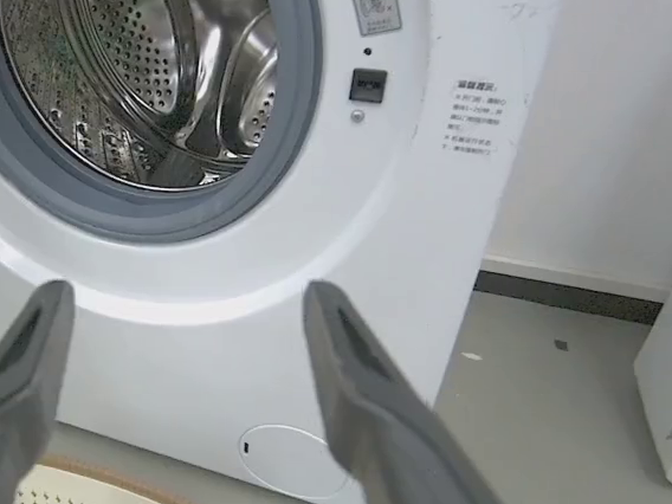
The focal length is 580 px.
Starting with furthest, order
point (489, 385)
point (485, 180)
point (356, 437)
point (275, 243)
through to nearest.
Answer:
point (489, 385)
point (275, 243)
point (485, 180)
point (356, 437)

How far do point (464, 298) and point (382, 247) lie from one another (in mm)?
72

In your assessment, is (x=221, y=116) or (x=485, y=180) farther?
(x=221, y=116)

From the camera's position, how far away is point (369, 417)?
86 millimetres

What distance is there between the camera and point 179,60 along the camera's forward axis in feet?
2.63

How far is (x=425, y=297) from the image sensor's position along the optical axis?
1.554 ft

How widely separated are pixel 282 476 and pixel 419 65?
440mm

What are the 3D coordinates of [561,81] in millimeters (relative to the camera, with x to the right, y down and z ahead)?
(285, -225, 866)

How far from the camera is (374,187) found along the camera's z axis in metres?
0.45

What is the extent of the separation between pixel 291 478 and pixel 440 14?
0.47m

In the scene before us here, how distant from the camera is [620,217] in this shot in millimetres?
956

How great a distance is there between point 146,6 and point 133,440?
578 mm

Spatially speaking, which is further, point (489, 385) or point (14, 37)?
point (489, 385)

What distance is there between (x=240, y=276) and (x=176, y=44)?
1.443 feet

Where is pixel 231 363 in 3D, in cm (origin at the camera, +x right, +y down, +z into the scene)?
(-9.9, 10.7, 55.0)

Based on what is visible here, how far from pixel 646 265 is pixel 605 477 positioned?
349mm

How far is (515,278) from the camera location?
3.397 ft

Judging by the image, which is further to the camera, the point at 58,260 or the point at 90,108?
the point at 90,108

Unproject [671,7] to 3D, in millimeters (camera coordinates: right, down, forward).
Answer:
(387, -290, 807)

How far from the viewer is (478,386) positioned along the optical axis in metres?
0.88

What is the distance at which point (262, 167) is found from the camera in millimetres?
452

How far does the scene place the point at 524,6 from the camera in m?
0.36

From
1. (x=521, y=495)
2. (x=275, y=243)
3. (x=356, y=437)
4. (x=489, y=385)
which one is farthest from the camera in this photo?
(x=489, y=385)
